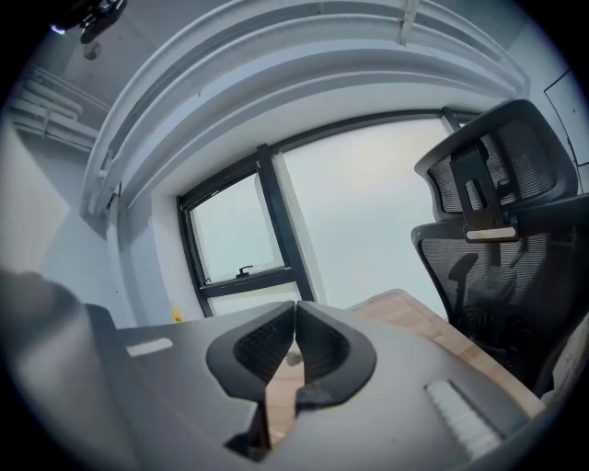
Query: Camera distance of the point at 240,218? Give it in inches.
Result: 38.9 in.
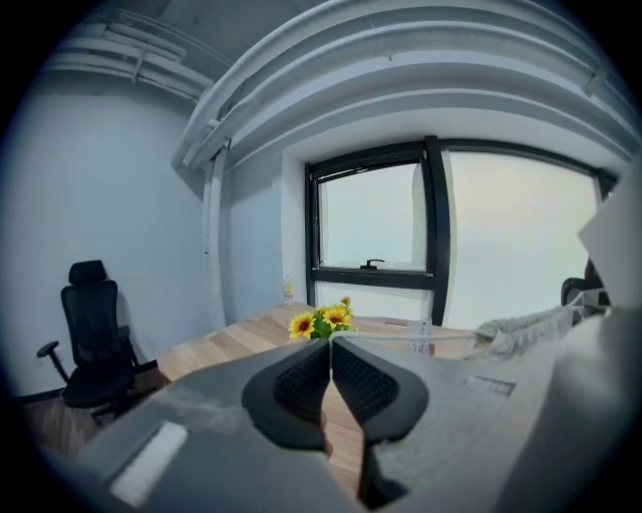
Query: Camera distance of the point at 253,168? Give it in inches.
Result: 43.0 in.
